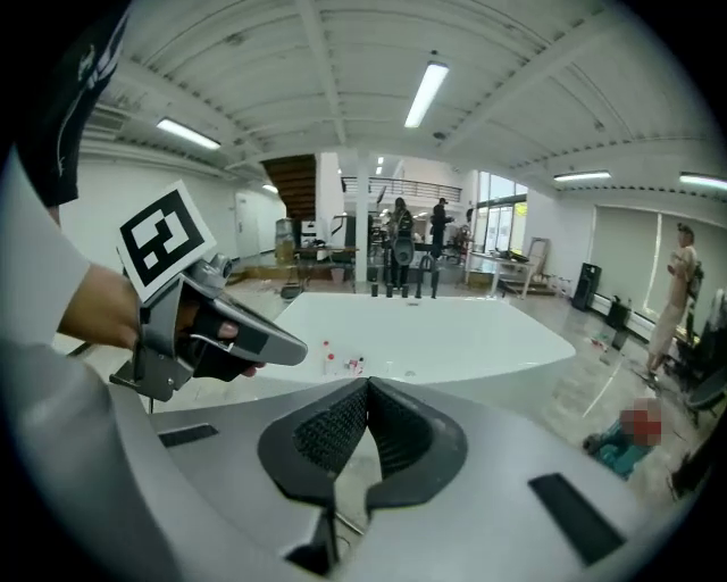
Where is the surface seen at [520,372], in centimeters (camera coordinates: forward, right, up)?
(49.7, 58.5, -30.4)

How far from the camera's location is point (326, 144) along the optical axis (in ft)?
9.059

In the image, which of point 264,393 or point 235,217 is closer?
point 264,393

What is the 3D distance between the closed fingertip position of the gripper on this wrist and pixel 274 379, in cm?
52.7

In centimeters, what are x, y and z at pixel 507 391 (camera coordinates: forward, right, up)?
(52.5, 55.9, -39.6)

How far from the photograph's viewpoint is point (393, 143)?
279.7 centimetres

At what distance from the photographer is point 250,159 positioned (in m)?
2.755

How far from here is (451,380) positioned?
0.485 meters

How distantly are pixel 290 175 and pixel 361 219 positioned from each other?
2.400m

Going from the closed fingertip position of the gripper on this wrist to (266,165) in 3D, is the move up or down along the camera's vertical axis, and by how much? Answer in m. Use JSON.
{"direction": "up", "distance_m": 3.183}

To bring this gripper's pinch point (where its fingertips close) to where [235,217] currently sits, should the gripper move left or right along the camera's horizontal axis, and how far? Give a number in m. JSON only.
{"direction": "left", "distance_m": 3.967}

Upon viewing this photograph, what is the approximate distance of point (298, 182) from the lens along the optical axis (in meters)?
3.894

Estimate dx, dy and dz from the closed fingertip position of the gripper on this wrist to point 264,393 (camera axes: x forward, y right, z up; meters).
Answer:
(0.391, -0.357, -0.299)

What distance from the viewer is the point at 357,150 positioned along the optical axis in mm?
2841

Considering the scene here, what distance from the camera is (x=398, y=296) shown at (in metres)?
1.157

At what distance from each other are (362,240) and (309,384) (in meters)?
3.334

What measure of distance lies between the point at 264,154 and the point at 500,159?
16.914 feet

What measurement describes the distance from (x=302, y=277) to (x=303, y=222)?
1.661 m

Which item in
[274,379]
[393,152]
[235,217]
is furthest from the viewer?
[235,217]

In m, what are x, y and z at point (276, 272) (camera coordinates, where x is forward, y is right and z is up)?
(3.656, -2.101, 0.480)

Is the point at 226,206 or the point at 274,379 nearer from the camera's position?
the point at 274,379

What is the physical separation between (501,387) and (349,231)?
3850 mm

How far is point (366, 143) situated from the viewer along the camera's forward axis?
9.129 feet

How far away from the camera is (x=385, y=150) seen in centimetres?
285.2

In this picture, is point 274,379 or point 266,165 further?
point 266,165

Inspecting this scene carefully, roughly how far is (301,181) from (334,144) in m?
1.546

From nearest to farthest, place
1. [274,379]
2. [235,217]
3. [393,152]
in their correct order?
[274,379] < [393,152] < [235,217]
